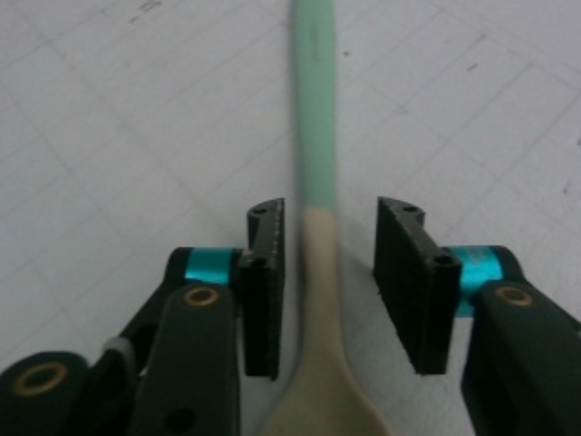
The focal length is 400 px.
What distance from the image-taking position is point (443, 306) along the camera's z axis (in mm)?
70

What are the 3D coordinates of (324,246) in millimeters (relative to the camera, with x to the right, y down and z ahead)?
(10, 8, 112)

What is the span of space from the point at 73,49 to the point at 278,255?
0.433ft

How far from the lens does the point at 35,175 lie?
0.420 ft

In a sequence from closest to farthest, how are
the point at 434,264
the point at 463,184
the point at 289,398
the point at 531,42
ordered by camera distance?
1. the point at 434,264
2. the point at 289,398
3. the point at 463,184
4. the point at 531,42

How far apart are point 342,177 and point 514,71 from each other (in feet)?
0.247

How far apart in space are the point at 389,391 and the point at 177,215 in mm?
77

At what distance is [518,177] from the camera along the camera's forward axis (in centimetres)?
12.1

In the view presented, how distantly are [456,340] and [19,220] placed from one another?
128 mm

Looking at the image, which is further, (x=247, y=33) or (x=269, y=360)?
(x=247, y=33)

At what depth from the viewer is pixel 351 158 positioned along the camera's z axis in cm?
12.6

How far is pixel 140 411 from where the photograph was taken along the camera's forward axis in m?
0.047

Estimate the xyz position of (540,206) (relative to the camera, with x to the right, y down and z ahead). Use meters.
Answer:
(0.074, -0.004, 0.116)

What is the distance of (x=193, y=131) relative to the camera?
13.2cm

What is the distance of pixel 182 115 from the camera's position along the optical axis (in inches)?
5.33

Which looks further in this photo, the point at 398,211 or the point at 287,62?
the point at 287,62

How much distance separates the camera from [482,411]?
0.217ft

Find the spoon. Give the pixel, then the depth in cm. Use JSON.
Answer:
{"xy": [315, 137], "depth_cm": 12.9}
